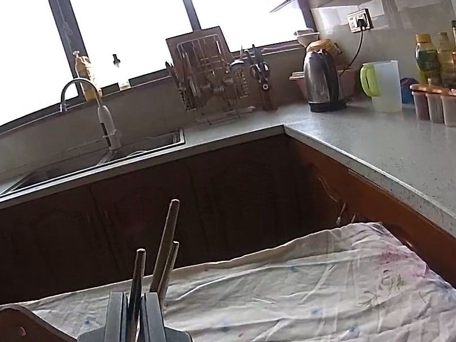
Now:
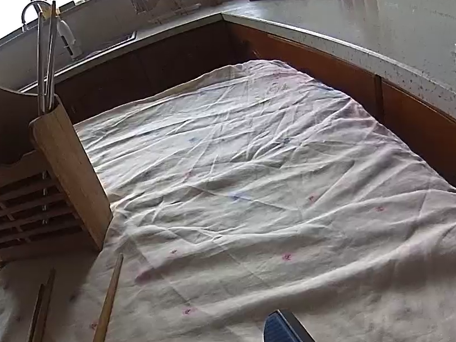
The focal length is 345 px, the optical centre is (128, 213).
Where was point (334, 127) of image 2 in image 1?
out of view
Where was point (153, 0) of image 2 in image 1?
[205, 96]
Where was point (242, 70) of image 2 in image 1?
[342, 240]
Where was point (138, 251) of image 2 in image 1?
out of view
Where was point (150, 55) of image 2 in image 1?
[200, 166]
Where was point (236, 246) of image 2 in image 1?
out of view
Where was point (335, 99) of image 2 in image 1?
out of view
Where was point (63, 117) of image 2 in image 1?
out of view
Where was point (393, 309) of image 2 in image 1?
out of view
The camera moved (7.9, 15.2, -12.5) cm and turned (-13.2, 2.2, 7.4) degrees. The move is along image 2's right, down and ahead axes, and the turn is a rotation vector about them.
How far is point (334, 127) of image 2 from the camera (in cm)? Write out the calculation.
Match in image 1: out of view, so can't triangulate
Depth ≈ 31.8 cm
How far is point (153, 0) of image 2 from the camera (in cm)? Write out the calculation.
Match in image 1: (205, 96)
Lens distortion: too large to triangulate
Depth ≈ 138.7 cm
